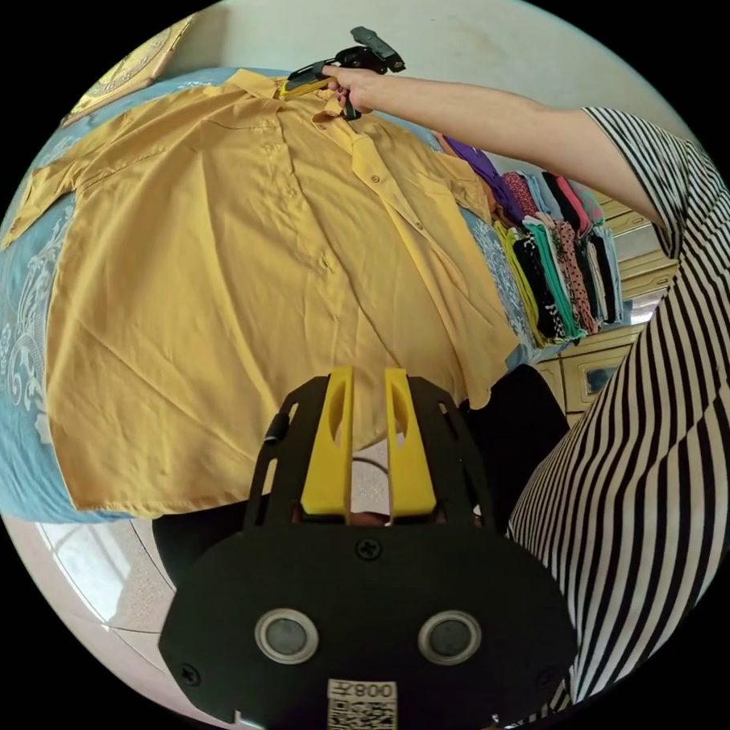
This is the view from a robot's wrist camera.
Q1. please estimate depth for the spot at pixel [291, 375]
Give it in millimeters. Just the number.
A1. 179

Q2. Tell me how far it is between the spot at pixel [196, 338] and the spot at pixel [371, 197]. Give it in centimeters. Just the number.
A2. 29.4

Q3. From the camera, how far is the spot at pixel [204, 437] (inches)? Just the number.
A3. 5.2

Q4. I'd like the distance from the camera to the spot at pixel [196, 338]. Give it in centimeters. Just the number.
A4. 14.4

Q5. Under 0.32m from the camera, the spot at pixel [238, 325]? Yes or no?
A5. Yes

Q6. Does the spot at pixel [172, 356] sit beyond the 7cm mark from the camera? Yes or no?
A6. Yes

